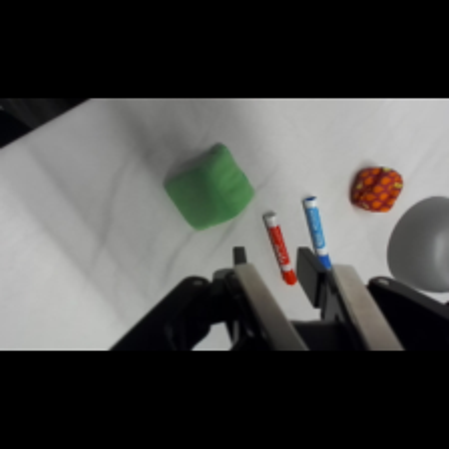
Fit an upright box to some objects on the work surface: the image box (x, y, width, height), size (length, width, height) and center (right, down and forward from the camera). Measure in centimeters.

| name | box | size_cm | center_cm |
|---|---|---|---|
| green cube | [164, 144, 91, 87] | [9.8, 7.9, 4.3] | [-1.6, -4.4, 31.3] |
| orange patterned bean bag | [351, 168, 52, 44] | [6.2, 5.0, 4.7] | [21.9, -5.2, 36.2] |
| blue marker | [303, 196, 30, 75] | [12.3, 2.1, 1.5] | [14.5, 1.7, 37.7] |

